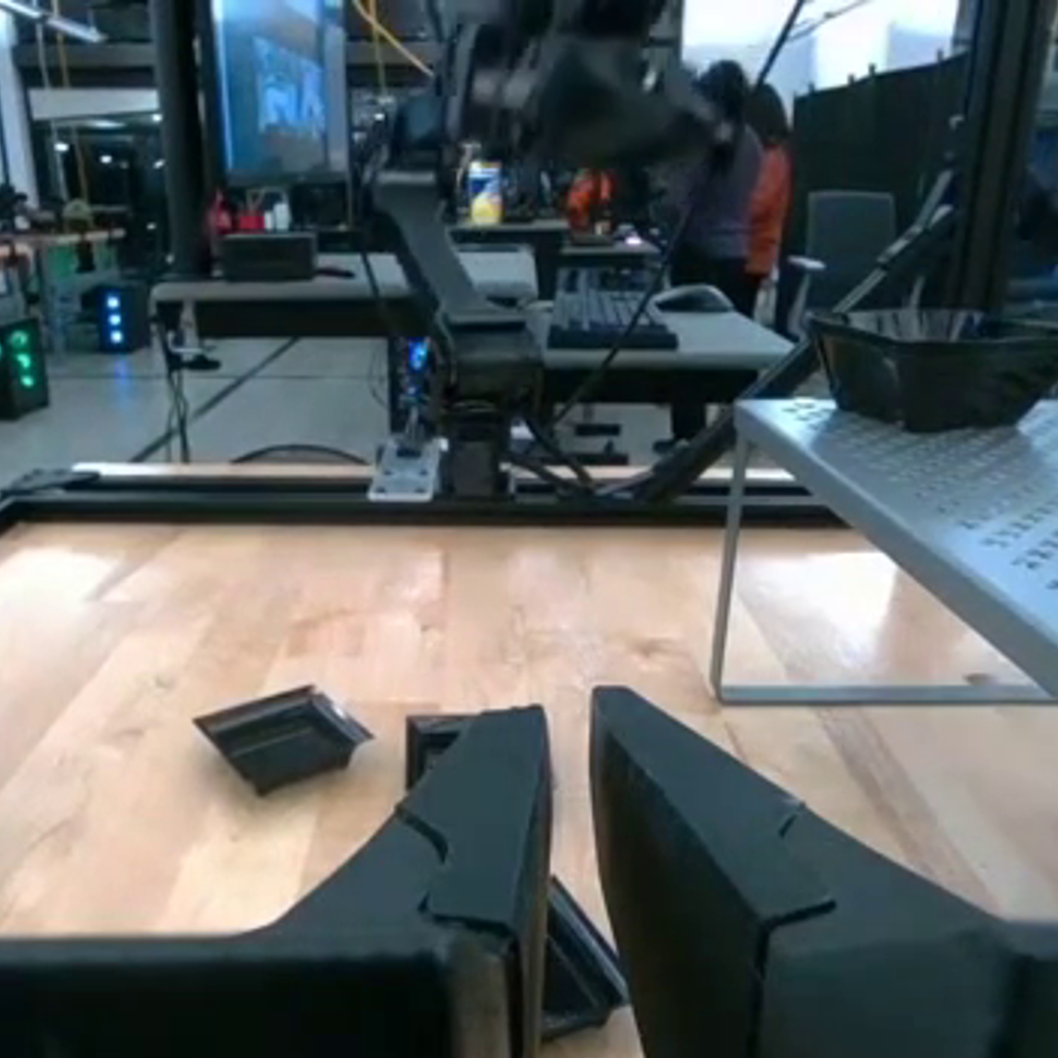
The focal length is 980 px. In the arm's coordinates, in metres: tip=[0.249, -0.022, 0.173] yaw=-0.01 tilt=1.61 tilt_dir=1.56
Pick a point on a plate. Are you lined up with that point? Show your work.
Plate: at (284, 731)
Going straight down, the gripper lands: below the picture
Offset right in the picture ≈ -0.096 m
Offset up in the picture ≈ 0.308 m
Picture right, in the arm's axes = (cos(yaw), sin(yaw)) = (cos(-0.01), sin(-0.01)) = (1.000, -0.010)
Picture up, in the arm's axes = (-sin(yaw), cos(yaw)) = (0.010, 1.000)
Move = offset right × picture right + offset up × picture up = -0.096 × (1.000, -0.010) + 0.308 × (0.010, 1.000) = (-0.093, 0.309) m
Target = tip + move = (0.249, -0.022) + (-0.093, 0.309) = (0.156, 0.287) m
Distance to move = √((-0.093)² + 0.309²) = 0.323 m
Lined up (within 0.02 m)? 0.323 ≥ 0.02, so no
